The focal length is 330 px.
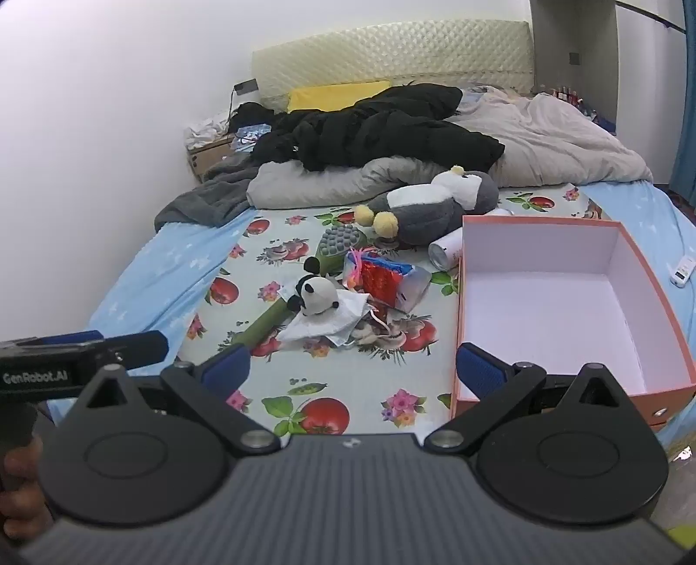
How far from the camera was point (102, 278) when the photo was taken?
1246mm

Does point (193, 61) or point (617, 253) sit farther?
point (193, 61)

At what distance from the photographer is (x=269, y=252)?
74.8 centimetres

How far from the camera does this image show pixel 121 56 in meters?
1.12

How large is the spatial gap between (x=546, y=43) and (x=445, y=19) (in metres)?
0.70

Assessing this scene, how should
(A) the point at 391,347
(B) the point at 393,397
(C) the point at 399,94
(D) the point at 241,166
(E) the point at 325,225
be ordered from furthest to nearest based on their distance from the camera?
(D) the point at 241,166 → (C) the point at 399,94 → (E) the point at 325,225 → (A) the point at 391,347 → (B) the point at 393,397

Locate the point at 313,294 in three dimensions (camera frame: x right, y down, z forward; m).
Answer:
(-0.060, 0.035, 0.493)

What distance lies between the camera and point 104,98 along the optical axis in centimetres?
111.2

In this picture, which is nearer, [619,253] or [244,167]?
[619,253]

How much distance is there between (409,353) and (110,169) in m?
1.67

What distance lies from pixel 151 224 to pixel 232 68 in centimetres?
122.5

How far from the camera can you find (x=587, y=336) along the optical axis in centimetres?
40.2

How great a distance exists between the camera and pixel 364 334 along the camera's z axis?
48.9cm

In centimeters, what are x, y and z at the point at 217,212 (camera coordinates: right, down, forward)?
(-41.7, -18.1, 92.4)

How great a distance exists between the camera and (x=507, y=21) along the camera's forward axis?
140.4cm

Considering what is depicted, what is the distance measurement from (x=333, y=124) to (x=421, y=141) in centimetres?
27.5

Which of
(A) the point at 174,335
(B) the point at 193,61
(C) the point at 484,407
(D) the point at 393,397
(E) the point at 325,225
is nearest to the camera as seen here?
(C) the point at 484,407

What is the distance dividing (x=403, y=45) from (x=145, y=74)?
1.56 meters

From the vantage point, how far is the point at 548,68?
1.53 meters

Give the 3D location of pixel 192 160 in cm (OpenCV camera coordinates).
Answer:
(-105.1, -72.4, 184.4)

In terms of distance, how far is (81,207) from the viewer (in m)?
1.11

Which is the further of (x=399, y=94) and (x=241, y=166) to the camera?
(x=241, y=166)

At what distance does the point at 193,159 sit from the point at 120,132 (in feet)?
1.98
